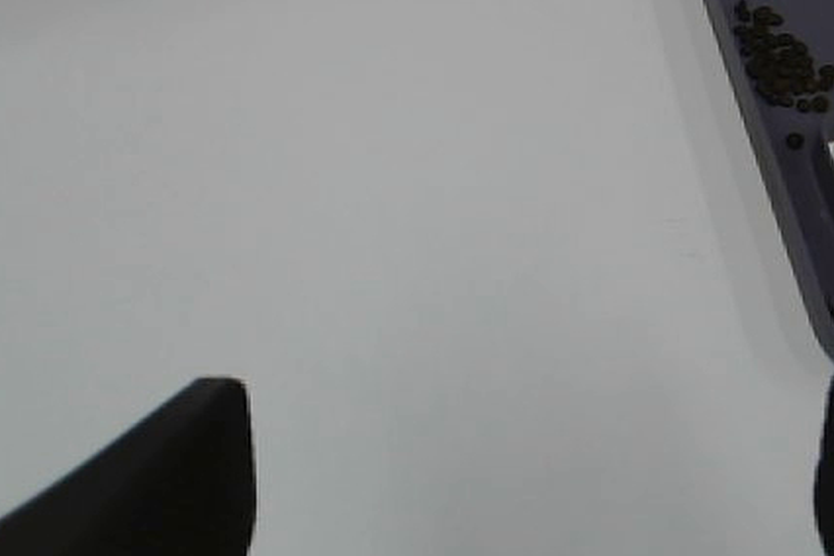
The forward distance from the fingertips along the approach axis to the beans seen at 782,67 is 0.42 metres.
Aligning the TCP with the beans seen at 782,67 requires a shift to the right.
